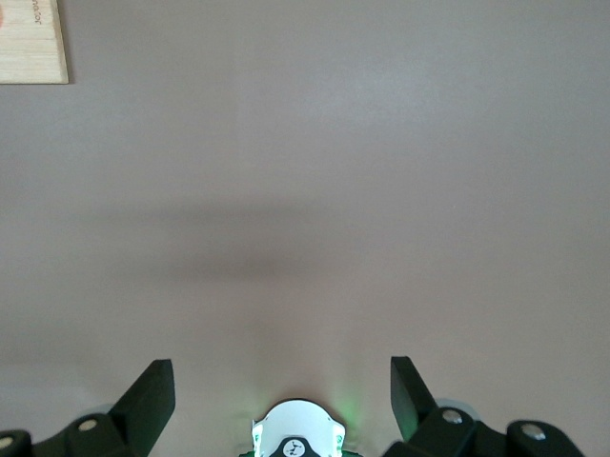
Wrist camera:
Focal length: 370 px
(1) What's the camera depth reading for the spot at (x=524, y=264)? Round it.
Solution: 0.66 m
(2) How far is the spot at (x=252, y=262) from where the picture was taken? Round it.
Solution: 0.67 m
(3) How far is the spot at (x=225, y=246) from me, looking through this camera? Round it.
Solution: 0.67 m
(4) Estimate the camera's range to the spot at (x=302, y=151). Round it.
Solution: 0.62 m
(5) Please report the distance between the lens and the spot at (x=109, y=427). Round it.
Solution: 0.10 m
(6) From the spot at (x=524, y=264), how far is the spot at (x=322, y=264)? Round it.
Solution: 0.36 m
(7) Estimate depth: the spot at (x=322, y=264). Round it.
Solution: 0.67 m
